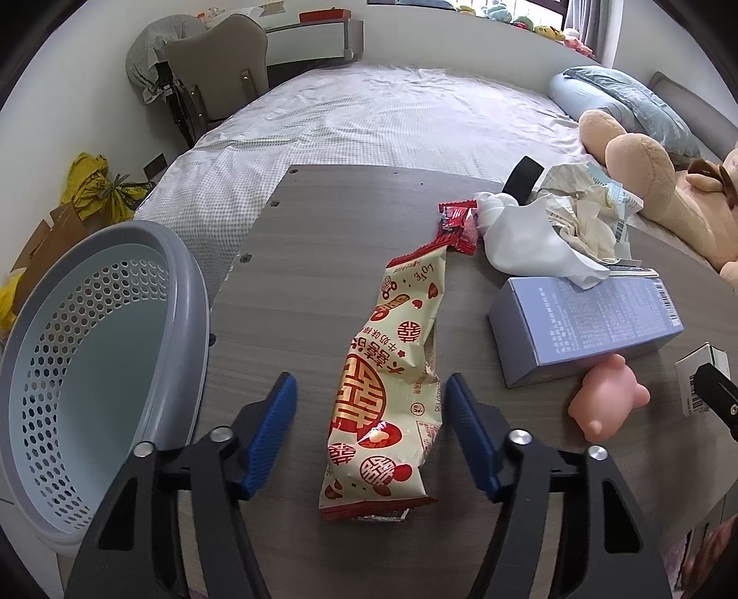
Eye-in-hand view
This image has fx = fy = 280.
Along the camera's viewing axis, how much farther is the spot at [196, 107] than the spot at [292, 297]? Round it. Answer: 67 cm
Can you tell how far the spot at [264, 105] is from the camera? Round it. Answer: 62 cm
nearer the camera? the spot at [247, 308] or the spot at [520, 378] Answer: the spot at [520, 378]
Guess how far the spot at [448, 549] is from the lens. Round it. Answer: 8 cm
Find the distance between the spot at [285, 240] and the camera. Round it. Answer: 17 cm
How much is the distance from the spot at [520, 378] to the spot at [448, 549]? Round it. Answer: 8 cm
